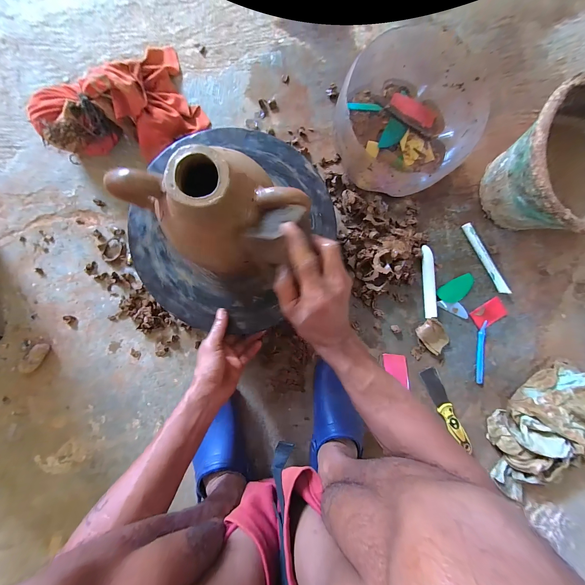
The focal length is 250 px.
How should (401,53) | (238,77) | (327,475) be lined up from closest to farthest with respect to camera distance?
(327,475) → (401,53) → (238,77)

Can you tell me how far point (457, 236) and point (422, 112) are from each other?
0.877ft

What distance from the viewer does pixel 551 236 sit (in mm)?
523

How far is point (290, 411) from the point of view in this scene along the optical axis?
52.0cm

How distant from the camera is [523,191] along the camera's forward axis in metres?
0.421

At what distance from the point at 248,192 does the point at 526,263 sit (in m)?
0.627

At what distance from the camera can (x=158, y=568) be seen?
18.1cm

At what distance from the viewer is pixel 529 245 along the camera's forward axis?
53.7cm

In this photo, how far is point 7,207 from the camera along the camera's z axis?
0.477 metres

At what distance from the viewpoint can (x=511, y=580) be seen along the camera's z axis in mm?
100

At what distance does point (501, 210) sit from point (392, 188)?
0.240 metres

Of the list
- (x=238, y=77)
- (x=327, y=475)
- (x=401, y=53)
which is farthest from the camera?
(x=238, y=77)

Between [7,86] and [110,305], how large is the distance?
17.89 inches

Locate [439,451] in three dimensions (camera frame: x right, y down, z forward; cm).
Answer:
(17.6, 19.0, 29.6)

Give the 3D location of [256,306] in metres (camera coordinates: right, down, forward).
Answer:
(-0.060, 0.023, 0.419)

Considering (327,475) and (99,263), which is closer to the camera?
(327,475)

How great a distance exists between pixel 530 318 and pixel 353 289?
40.1 cm

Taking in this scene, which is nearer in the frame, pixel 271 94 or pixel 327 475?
pixel 327 475

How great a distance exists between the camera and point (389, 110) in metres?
0.493

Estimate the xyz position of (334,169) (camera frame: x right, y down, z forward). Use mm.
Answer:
(87, -257, 516)

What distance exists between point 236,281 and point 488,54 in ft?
2.351

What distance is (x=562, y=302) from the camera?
0.545 meters

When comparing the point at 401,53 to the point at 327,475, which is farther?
the point at 401,53
